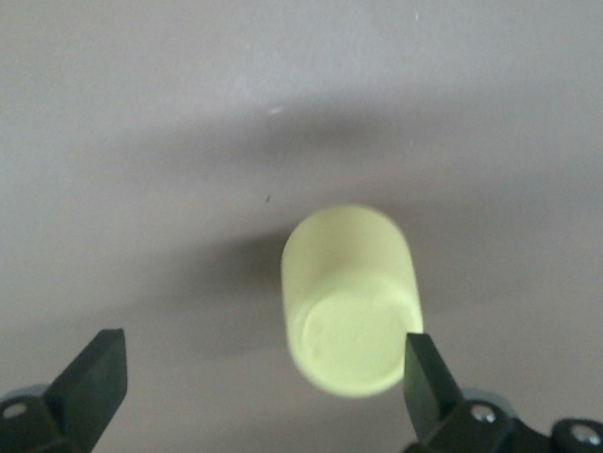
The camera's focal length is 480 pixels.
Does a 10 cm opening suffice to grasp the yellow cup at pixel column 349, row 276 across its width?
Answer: Yep.
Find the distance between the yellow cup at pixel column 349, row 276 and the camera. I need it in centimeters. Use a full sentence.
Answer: From the viewpoint of this photo, the yellow cup at pixel column 349, row 276 is 19.5 cm away.
